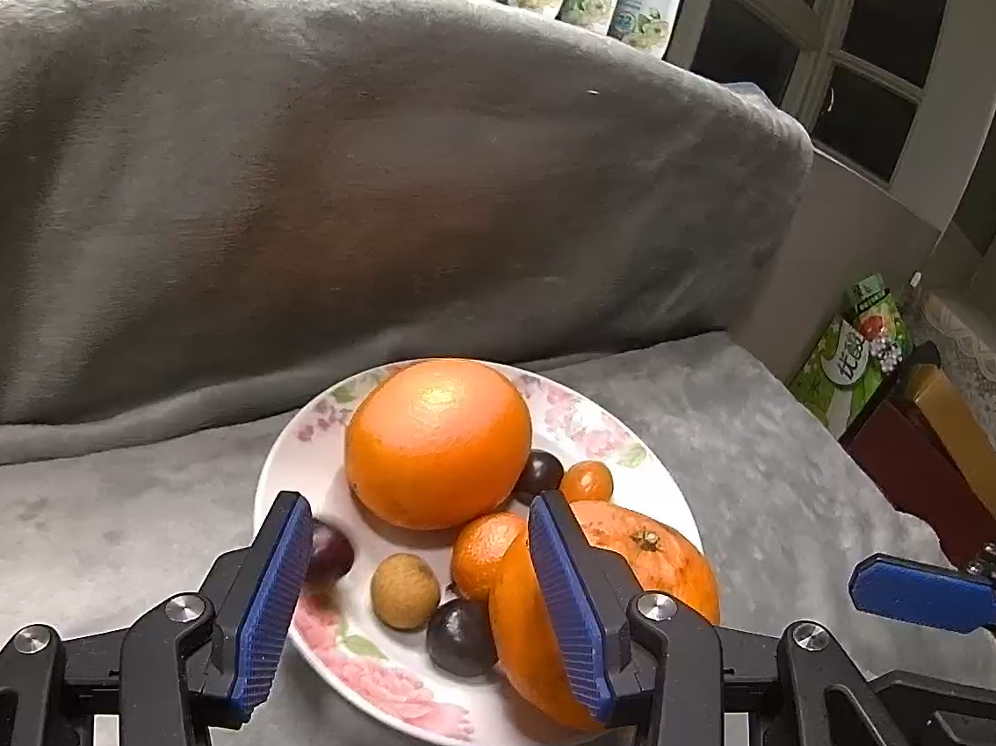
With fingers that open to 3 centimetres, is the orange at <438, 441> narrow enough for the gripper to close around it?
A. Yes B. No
B. No
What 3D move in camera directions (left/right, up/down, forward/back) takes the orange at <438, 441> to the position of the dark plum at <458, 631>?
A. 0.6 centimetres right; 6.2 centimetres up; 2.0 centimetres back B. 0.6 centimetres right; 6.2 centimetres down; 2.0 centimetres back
B. 0.6 centimetres right; 6.2 centimetres down; 2.0 centimetres back
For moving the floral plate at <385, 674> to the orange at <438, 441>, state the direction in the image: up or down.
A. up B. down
A. up
